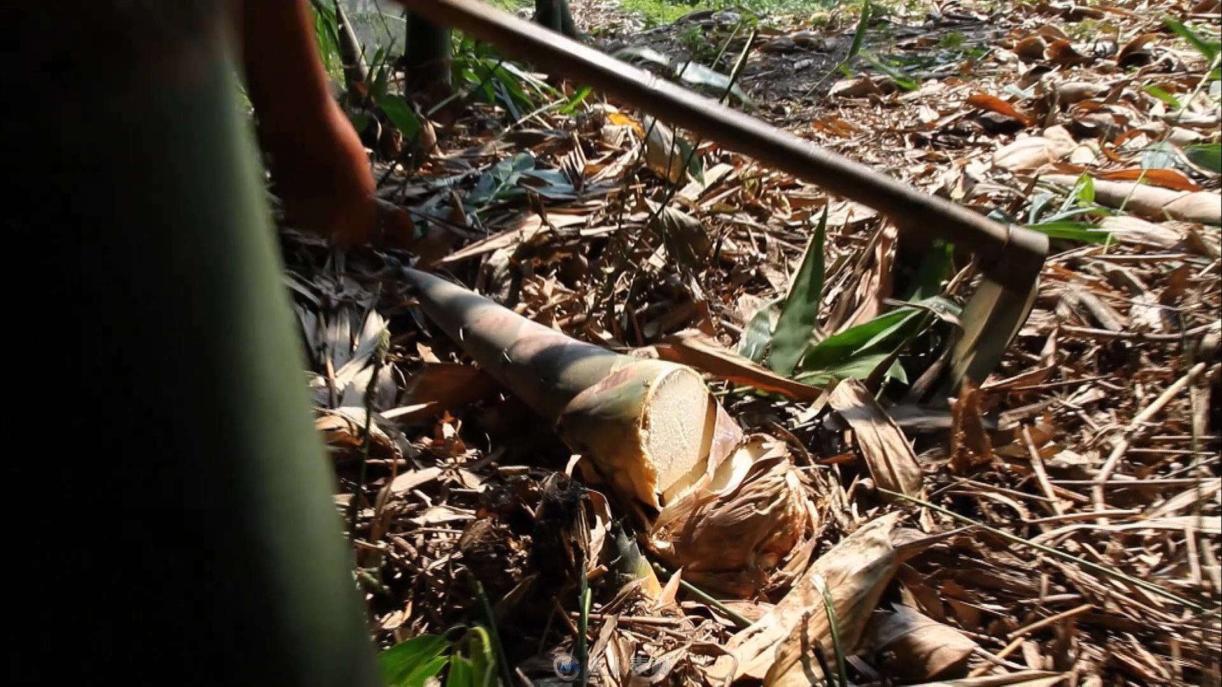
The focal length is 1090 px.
Prompt: How far off is the green grass blade near (799,307) from whoever took this picture?
Response: The camera is separated from the green grass blade near (799,307) by 37.8 in.

Prompt: What's the straight distance from the green grass blade near (799,307) over to the dried bamboo leaf near (809,612)?
Response: The actual distance between the green grass blade near (799,307) and the dried bamboo leaf near (809,612) is close to 13.5 in.

Prompt: I need to know: is the spot at (316,231) nearer the camera than the dried bamboo leaf near (809,612) is? Answer yes or no.
Response: No

Prompt: What distance is the spot at (65,418) from the camera at?
Response: From the viewpoint of this photo, the spot at (65,418) is 12.3 in away.

Prompt: Distance of the spot at (680,420) from the lens?
Response: The camera sees the spot at (680,420) at a depth of 30.3 in.

